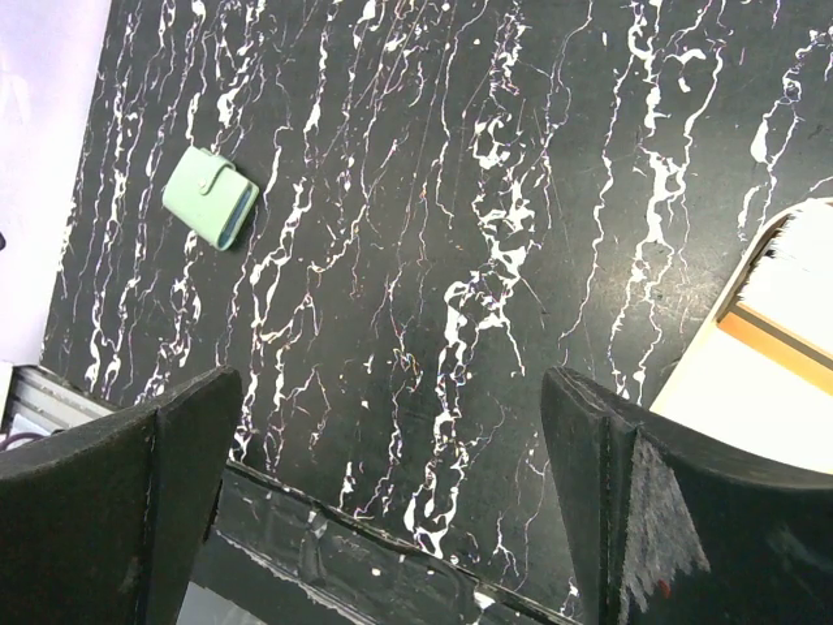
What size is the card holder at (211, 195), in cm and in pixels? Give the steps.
True span ~ 8.1 cm
Opposite edges: (190, 228), (231, 163)
Span in the image = sqrt((231 - 190)**2 + (228 - 163)**2) = 77 px
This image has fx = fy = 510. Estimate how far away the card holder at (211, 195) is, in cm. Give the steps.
Distance from the camera = focal length * true span / span in the image = 510 * 8.1 / 77 = 53.6 cm
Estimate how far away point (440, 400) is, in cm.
40.8
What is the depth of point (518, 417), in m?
0.379
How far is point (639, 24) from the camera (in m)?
0.361
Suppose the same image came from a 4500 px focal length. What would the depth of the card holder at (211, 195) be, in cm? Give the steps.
Distance from the camera = focal length * true span / span in the image = 4500 * 8.1 / 77 = 473.4 cm
